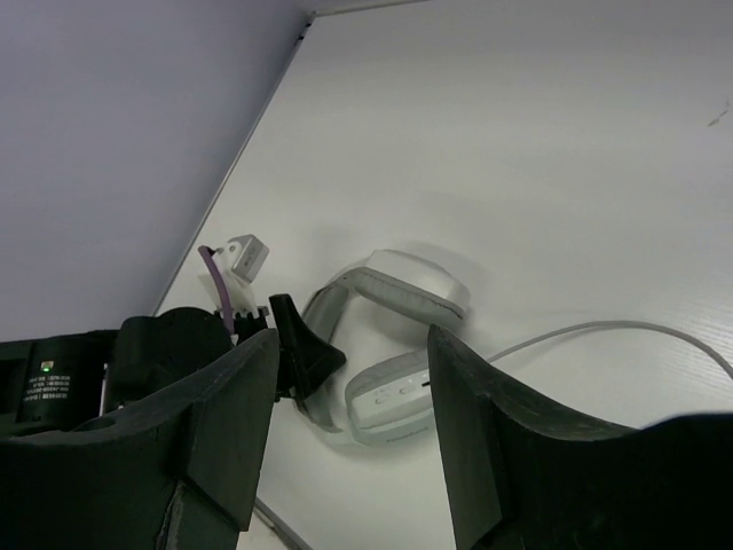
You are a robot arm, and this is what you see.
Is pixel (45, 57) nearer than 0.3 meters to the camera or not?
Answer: No
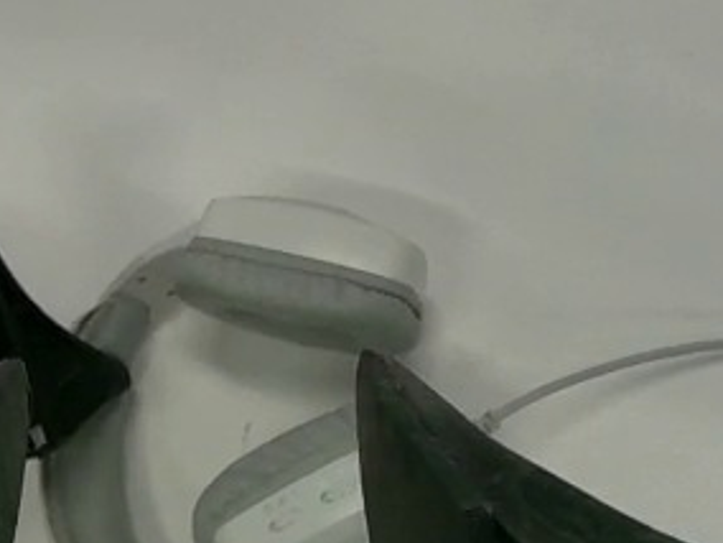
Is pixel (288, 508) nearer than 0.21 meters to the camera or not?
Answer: No
